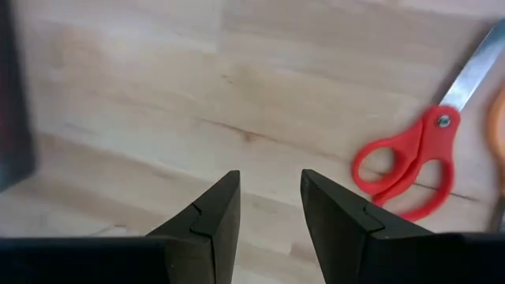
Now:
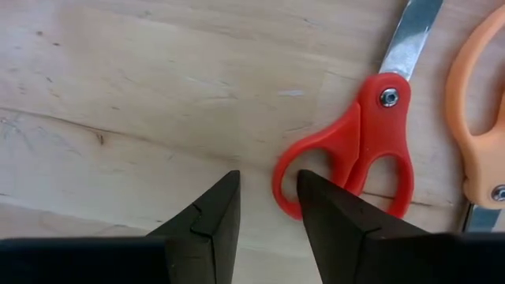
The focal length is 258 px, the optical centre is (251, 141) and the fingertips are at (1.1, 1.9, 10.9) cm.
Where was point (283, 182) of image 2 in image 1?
[360, 169]
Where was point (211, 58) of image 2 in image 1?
[321, 94]
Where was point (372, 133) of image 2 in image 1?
[427, 143]
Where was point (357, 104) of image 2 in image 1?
[420, 123]
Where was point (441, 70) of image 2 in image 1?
[485, 107]
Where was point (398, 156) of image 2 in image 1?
[446, 161]
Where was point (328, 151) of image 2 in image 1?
[395, 151]
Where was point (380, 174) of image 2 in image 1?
[432, 172]
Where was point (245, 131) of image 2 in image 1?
[337, 136]
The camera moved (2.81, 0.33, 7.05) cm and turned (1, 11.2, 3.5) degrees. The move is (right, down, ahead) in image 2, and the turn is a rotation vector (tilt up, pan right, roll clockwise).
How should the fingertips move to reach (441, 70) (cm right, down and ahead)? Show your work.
Same point in image 1: (485, 107)
Lens distortion: small
With the camera's turn undone = (485, 107) rotated by (-1, -11.2, -3.5) degrees = (404, 105)
Disparity in x = 404 - 441 = -37 px
Pixels from centre = 404 - 251 = 153 px
Depth = (focal length · move right - pixels from centre · move ahead) / disparity = (258 · 2.81 - 153 · 7.05) / (-37) = (724.98 - 1078.65) / (-37) = -353.67 / (-37) = 9.6 cm
Right of the camera ≈ 7.2 cm
Down from the camera ≈ -2.7 cm
From the fingertips = (right, down, depth) - fingertips = (7.2, -2.7, 9.6) - (1.1, 1.9, 10.9) = (6.1, -4.6, -1.3) cm
Between the fingers? no
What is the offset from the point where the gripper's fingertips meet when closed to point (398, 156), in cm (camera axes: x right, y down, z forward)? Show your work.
Same point in image 1: (446, 161)
Lens distortion: small, but the shift is too small to rely on once the turn is undone
Estimated depth ≈ 10.5 cm
Right of the camera = (x - centre x) · depth / focal length = (398 - 251) · 10.5 / 258 = 6.0 cm
Down from the camera = (y - centre y) · depth / focal length = (156 - 141) · 10.5 / 258 = 0.6 cm
From the fingertips = (right, down, depth) - fingertips = (6.0, 0.6, 10.5) - (1.1, 1.9, 10.9) = (4.9, -1.3, -0.4) cm
Between the fingers? maybe
